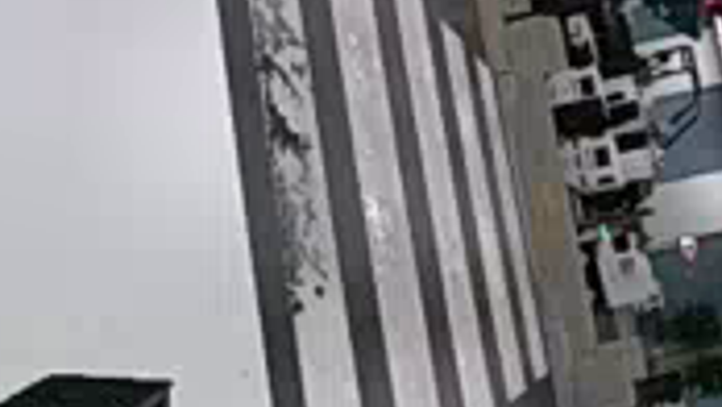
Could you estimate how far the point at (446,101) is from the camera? The depth is 4.97 metres.
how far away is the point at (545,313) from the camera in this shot That's 6.69 metres.
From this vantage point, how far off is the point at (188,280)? Estimated at 0.63 metres.
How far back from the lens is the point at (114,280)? Its depth is about 0.56 metres.
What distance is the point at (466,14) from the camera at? It's 6.19 metres away.
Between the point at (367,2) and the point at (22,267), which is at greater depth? Farther: the point at (367,2)
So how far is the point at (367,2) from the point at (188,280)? It comes to 3.42 metres.
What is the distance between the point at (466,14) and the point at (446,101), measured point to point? That's roughly 1.46 metres.
